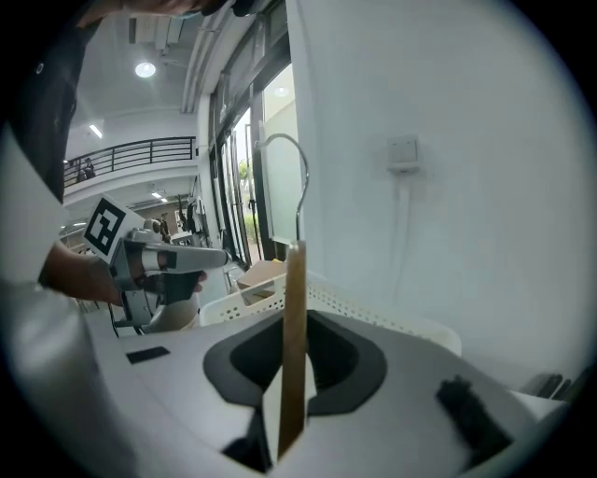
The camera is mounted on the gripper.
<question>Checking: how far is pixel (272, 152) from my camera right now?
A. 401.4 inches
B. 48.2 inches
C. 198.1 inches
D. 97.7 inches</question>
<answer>B. 48.2 inches</answer>
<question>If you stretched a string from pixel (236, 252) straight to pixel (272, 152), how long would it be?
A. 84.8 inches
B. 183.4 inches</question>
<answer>A. 84.8 inches</answer>
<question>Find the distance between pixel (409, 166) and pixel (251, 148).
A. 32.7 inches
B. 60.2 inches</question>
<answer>B. 60.2 inches</answer>
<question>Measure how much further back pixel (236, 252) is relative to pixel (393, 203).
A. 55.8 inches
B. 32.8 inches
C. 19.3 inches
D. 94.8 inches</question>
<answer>D. 94.8 inches</answer>
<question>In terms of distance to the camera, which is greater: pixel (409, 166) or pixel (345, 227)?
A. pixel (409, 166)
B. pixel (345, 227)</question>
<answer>B. pixel (345, 227)</answer>
